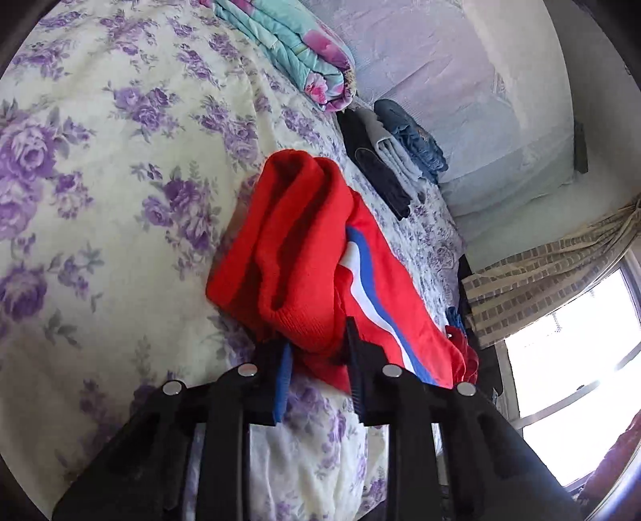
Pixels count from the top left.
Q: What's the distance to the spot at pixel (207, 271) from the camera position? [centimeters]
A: 10 centimetres
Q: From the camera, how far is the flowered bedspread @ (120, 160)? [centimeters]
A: 8 centimetres
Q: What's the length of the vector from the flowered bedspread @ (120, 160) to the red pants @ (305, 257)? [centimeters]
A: 10 centimetres
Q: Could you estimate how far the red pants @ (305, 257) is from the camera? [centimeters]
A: 11 centimetres
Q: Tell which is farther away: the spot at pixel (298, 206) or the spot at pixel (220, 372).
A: The spot at pixel (298, 206)
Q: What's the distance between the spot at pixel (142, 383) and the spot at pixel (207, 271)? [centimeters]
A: 6 centimetres
